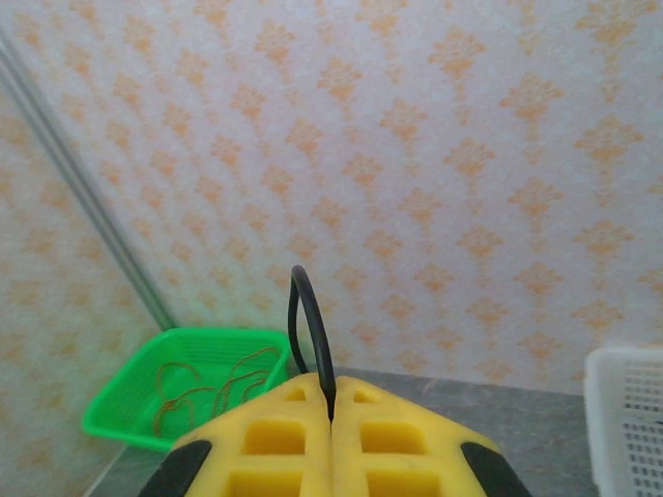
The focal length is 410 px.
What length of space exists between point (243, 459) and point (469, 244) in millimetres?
541

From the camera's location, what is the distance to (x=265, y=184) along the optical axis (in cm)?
63.9

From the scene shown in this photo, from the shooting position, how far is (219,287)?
832 mm

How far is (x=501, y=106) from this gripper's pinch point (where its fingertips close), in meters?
0.444

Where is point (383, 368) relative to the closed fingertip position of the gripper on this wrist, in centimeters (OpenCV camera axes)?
(9.1, 19.9, 67.6)

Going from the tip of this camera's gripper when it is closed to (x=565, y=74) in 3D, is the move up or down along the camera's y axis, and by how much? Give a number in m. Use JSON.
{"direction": "up", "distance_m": 0.210}

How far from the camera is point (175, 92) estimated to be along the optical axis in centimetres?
60.7

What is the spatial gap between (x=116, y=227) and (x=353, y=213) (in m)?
0.539

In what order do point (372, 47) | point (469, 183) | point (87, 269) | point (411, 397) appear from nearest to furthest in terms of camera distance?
point (372, 47), point (469, 183), point (411, 397), point (87, 269)

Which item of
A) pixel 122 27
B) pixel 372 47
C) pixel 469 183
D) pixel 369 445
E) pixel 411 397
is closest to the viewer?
pixel 369 445

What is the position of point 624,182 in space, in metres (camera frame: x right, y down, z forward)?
(0.319, -0.069, 0.444)

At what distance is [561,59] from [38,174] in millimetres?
837

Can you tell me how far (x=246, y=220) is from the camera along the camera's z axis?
2.293 ft

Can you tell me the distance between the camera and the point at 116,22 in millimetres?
577

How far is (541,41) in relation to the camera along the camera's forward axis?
15.85 inches

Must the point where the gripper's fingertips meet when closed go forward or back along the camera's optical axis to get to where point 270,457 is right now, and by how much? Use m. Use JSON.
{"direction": "back", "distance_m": 0.034}

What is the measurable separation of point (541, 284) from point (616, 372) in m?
0.165

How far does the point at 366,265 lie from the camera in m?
0.651

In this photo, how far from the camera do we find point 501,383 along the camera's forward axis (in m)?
0.677

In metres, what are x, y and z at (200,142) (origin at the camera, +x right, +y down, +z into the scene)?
(-0.215, -0.163, 0.641)

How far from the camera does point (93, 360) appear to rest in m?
0.814

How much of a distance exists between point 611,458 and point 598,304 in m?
0.190

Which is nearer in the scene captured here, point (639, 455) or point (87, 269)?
point (639, 455)

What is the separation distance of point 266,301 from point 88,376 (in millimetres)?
389

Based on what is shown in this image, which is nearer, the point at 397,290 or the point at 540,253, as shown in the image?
the point at 540,253

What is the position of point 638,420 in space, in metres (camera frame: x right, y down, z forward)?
(0.424, 0.246, 0.562)

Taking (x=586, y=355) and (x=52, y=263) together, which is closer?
(x=586, y=355)
